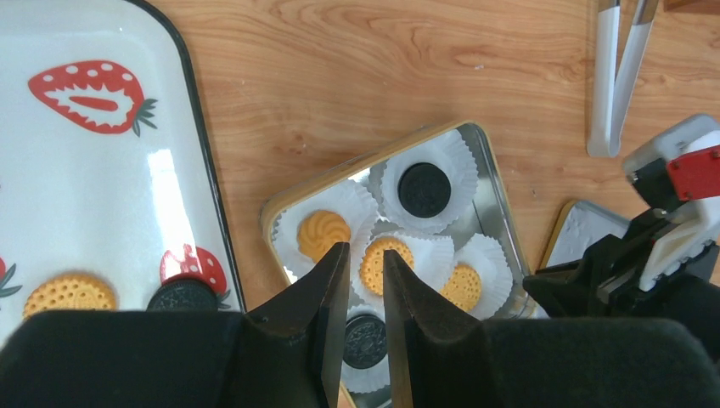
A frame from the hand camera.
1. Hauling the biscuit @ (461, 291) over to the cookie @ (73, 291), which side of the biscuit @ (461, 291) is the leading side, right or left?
left
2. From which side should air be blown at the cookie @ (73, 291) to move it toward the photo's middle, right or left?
left
